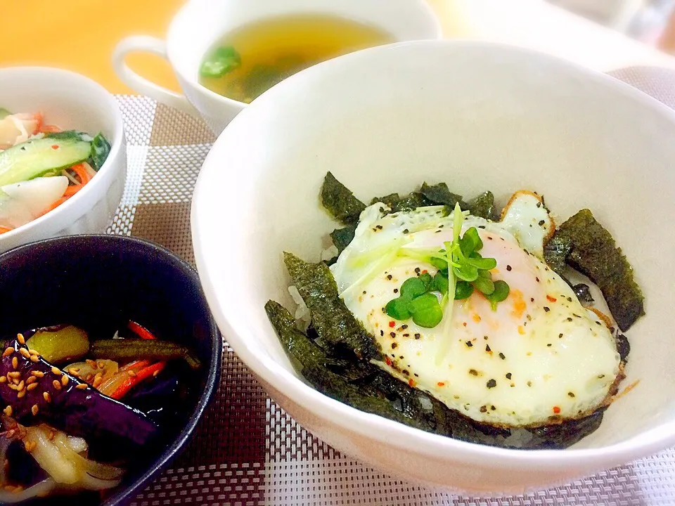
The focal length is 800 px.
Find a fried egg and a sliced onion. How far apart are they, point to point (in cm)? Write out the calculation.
Fried egg: pixel (479, 337), depth ≈ 25.5 cm
Sliced onion: pixel (52, 457), depth ≈ 25.1 cm
Gap across the image ≈ 13.9 cm
Depth gap = 25.5 − 25.1 = 0.4 cm
Total distance = √(gap across the image² + depth gap²) = √(13.9² + 0.4²) = 13.9 cm
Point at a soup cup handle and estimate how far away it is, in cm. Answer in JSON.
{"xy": [143, 81], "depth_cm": 36.0}
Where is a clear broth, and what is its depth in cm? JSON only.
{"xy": [286, 50], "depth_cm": 41.7}
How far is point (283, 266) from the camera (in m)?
0.274
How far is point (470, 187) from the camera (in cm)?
30.9
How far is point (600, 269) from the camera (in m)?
0.280
